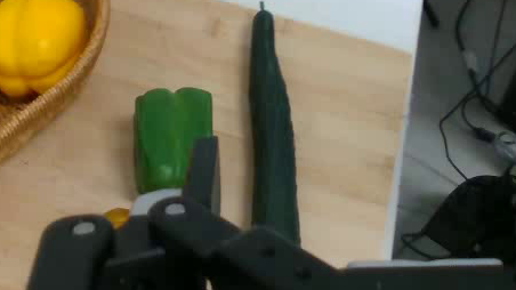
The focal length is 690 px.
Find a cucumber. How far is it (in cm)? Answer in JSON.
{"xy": [275, 184], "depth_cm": 53.5}
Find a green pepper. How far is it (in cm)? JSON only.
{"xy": [171, 120], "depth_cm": 51.6}
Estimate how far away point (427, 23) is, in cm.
161.1
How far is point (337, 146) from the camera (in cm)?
59.9
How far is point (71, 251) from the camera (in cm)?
12.1
